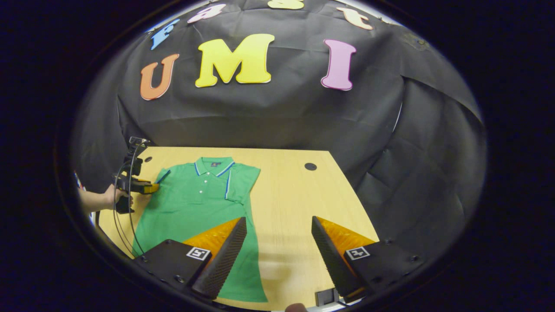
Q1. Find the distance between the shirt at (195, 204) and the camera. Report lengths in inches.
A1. Around 14.2 inches

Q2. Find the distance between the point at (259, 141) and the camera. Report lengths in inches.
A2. Around 26.2 inches

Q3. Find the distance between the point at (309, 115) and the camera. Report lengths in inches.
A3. Around 23.0 inches

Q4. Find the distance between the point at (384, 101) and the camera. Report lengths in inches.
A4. Around 19.1 inches

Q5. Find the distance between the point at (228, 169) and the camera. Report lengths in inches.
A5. Around 21.1 inches

